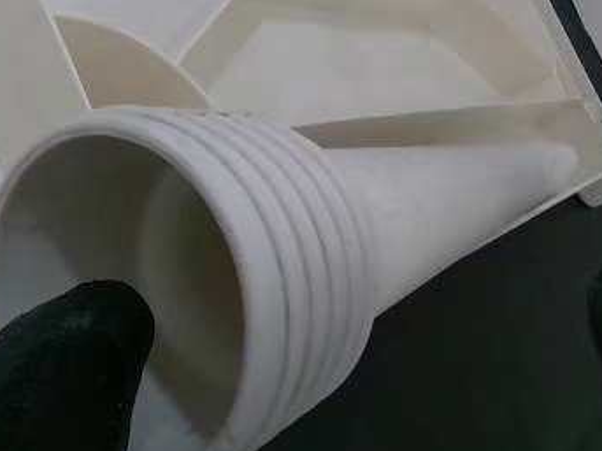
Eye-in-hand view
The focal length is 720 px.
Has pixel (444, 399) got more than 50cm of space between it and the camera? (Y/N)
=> N
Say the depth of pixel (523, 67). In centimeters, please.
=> Approximately 41.6cm
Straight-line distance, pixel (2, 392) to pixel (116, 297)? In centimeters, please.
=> Approximately 2.2cm
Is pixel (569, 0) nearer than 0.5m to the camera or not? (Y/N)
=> N
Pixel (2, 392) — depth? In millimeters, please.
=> Approximately 69mm
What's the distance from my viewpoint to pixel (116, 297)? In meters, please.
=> Approximately 0.089m
